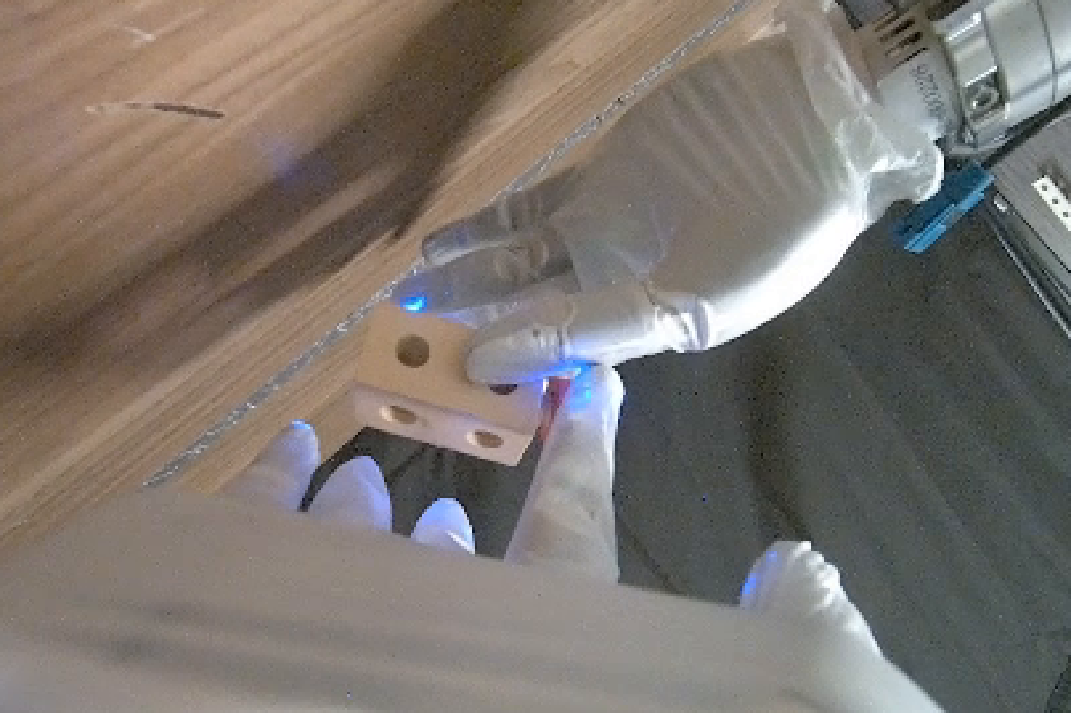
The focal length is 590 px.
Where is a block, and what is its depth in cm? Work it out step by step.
Location: (438, 385)
Edge pixels: (435, 447), (469, 330)
Size in the image = √((469 − 435)² + (447 − 330)²) = 122 px
Real size ≈ 3.9 cm
Distance from the camera = focal length × real size / size in the image = 590 × 3.9 / 122 = 18.9 cm
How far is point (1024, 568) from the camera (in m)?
0.751
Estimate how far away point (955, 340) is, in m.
0.796
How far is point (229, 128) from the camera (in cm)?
16.6
